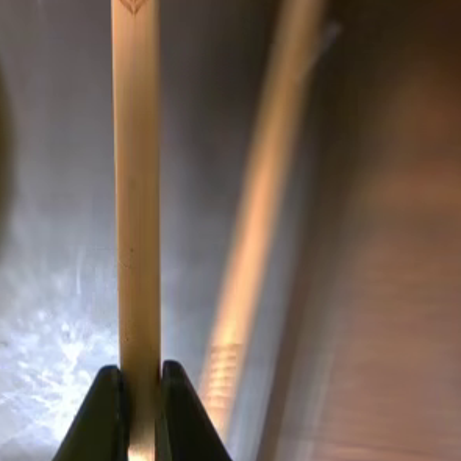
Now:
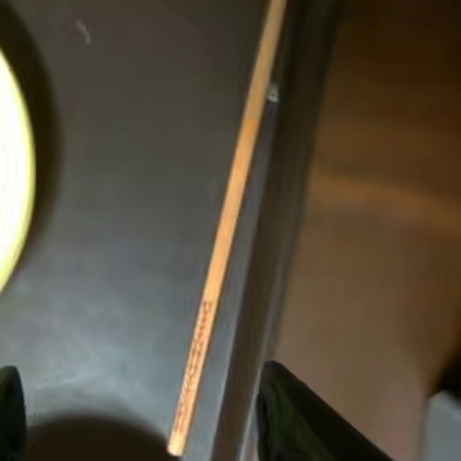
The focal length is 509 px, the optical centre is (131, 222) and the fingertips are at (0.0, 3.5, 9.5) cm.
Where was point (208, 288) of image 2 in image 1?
[232, 325]
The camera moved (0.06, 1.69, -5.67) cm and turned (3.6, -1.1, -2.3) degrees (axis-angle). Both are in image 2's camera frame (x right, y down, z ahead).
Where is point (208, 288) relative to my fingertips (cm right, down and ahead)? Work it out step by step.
In image 1: (232, 325)
Lens distortion: small
Corrected for the turn = (232, 325) rotated by (-3.6, 1.1, 2.3) degrees = (239, 364)
Parallax in y = 364 − 288 = 76 px
Pixels from centre = 364 − 222 = 142 px
Depth = (focal length × move down − pixels from centre × move ahead) ÷ parallax = (509 × 1.69 − 142 × (-5.67)) ÷ 76 = (860.21 − (-805.14)) ÷ 76 = 1665.35 ÷ 76 = 21.9 cm
Right of the camera = (x − centre x) × depth ÷ focal length = (208 − 131) × 21.9 ÷ 509 = 3.3 cm
Down from the camera = (y − centre y) × depth ÷ focal length = (288 − 222) × 21.9 ÷ 509 = 2.8 cm
From the fingertips = (right, down, depth) − fingertips = (3.3, 2.8, 21.9) − (0.0, 3.5, 9.5) = (3.3, -0.7, 12.4) cm
Between the fingers? no
